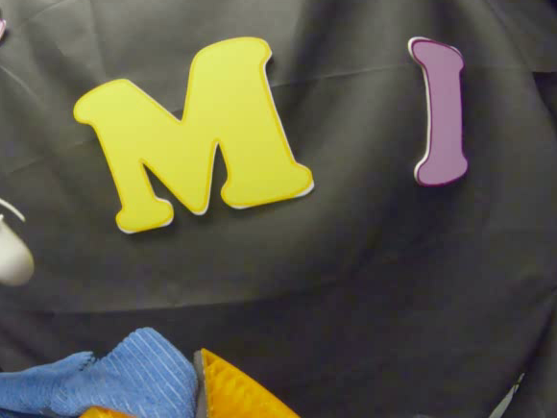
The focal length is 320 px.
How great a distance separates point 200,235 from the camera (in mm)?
488

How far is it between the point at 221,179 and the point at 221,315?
0.28m

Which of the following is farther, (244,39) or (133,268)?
(133,268)

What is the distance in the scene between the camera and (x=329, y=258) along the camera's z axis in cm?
50.8

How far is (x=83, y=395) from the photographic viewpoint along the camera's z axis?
0.08 m

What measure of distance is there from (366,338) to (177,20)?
0.76 metres

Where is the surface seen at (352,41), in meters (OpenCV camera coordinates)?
(0.146, -0.306, 0.428)

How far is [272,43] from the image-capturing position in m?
0.43

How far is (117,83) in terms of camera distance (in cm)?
42.7

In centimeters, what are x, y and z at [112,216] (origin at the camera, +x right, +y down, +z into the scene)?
(-28.6, 1.2, 47.9)

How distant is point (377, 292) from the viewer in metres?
0.54

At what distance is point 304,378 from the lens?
0.58 metres

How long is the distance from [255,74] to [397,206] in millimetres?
324

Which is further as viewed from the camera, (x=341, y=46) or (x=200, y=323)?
(x=200, y=323)

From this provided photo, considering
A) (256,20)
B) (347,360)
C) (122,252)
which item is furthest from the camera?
(347,360)

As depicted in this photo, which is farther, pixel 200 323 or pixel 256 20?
pixel 200 323

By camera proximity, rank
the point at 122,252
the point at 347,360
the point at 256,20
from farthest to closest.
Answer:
the point at 347,360 > the point at 122,252 > the point at 256,20

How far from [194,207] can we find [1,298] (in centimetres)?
60.3

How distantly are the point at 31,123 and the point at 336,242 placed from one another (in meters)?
0.62

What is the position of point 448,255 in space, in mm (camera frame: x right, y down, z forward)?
(340, 88, 529)

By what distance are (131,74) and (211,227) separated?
328 mm

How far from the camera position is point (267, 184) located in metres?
0.47

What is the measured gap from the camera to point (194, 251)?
1.618 feet
